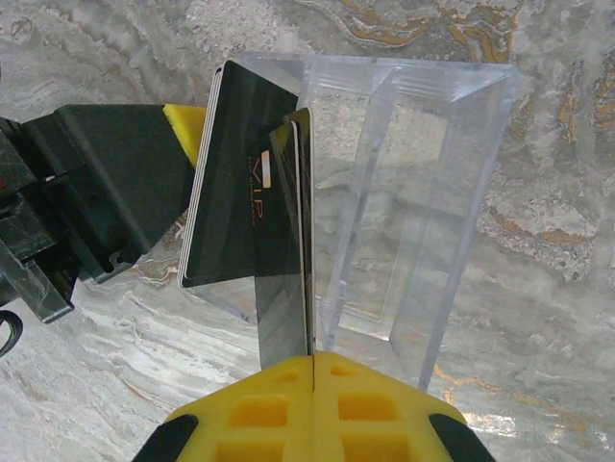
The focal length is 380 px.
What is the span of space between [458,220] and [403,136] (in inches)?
1.82

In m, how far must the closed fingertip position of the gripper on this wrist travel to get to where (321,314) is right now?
0.100

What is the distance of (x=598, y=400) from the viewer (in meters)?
0.154

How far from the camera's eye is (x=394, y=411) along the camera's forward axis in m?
0.067

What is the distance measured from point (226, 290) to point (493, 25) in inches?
7.14

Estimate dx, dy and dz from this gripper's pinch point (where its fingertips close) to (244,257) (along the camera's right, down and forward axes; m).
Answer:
(-0.028, -0.024, 0.066)

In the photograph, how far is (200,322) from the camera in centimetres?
21.8

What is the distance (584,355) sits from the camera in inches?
6.09

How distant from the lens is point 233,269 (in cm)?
15.6

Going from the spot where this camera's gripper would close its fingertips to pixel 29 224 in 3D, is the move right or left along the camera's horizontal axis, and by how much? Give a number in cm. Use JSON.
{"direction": "left", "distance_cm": 9.0}

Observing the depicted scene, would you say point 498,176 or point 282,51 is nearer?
point 498,176

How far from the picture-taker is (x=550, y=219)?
155 mm

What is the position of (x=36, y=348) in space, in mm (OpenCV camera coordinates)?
(-195, 84, 267)

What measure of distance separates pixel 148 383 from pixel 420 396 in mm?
216

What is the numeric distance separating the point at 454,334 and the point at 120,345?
0.202 metres

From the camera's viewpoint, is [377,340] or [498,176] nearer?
[498,176]

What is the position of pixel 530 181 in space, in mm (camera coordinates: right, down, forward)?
(94, -21, 157)

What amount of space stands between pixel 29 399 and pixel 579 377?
13.62 inches

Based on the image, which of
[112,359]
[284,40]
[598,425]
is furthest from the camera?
[112,359]

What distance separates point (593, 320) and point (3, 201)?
8.70 inches

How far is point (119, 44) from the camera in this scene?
0.225m

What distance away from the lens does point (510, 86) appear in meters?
0.157

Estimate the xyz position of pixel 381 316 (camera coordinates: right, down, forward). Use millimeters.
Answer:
(35, 41, 183)

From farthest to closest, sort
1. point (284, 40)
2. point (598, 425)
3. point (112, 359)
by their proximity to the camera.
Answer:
point (112, 359) > point (284, 40) > point (598, 425)

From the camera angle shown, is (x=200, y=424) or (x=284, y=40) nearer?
(x=200, y=424)

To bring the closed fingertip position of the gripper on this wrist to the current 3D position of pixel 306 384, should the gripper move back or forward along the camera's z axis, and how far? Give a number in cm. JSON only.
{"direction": "back", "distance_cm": 1.9}

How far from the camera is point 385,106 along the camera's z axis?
0.574 ft
